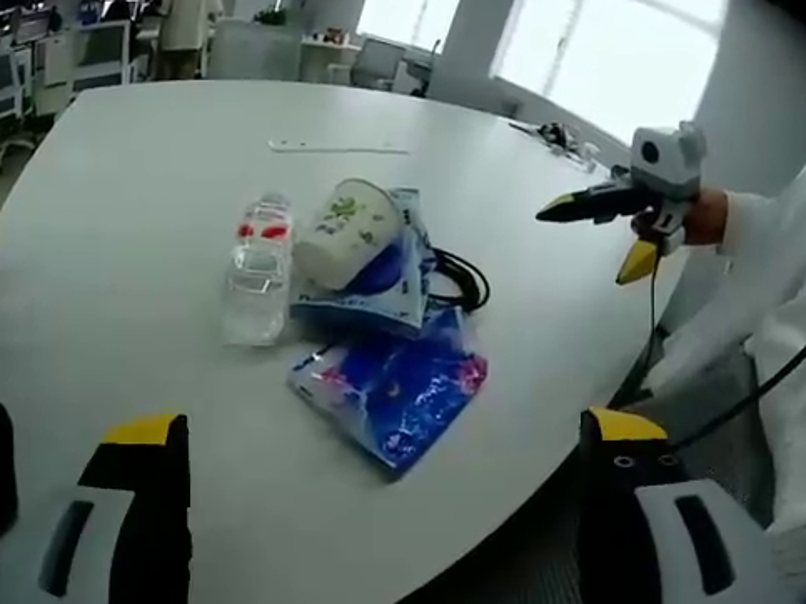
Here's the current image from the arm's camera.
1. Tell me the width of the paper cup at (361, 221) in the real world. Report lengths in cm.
5.6
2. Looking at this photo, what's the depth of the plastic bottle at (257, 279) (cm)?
24.4
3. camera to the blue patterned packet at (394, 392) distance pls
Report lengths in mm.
241
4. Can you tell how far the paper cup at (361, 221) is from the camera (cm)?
28.2
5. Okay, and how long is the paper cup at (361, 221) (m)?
0.100
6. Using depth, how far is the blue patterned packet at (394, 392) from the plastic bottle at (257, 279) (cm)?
12.8
